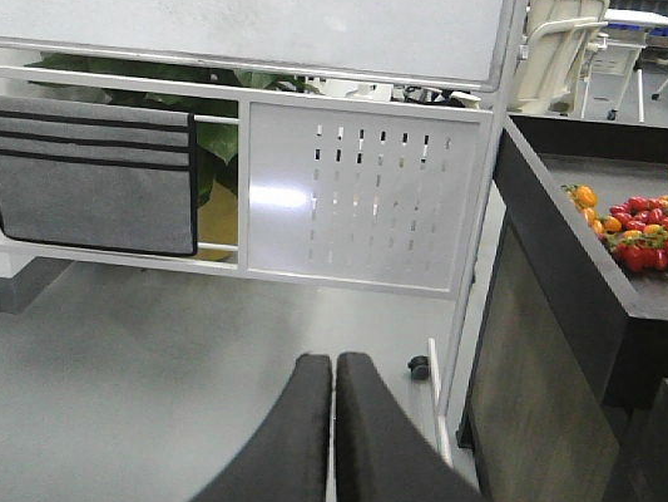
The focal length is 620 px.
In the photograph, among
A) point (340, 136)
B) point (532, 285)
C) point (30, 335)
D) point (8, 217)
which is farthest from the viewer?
point (30, 335)

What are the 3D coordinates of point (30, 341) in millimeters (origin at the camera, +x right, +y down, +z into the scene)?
(-817, 245, 1681)

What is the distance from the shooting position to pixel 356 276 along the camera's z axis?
126.5 centimetres

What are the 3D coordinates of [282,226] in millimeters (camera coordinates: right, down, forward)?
(-103, -48, 1230)

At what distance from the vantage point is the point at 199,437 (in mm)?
1411

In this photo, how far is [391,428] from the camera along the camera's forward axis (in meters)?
0.088

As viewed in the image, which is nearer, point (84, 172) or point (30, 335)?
point (84, 172)

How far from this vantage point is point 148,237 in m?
1.250

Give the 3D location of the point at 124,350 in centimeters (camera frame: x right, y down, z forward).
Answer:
(-56.3, 26.8, 167.3)

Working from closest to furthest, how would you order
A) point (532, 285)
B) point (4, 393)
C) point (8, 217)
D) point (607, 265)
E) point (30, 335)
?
point (607, 265) → point (532, 285) → point (8, 217) → point (4, 393) → point (30, 335)

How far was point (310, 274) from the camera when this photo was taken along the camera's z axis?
1.272 metres

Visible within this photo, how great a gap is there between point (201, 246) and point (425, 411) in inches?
27.33

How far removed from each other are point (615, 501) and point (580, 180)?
1.966 ft

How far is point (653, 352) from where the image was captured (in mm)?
565

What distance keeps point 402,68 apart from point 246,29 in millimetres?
278

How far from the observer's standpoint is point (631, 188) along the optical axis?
1.065 m

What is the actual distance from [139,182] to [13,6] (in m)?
0.365

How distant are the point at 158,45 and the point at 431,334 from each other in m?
1.143

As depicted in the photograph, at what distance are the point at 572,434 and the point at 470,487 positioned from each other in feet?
2.652

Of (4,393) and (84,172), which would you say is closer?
(84,172)

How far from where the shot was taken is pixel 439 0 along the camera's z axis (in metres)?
1.025

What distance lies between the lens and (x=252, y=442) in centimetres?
8.3
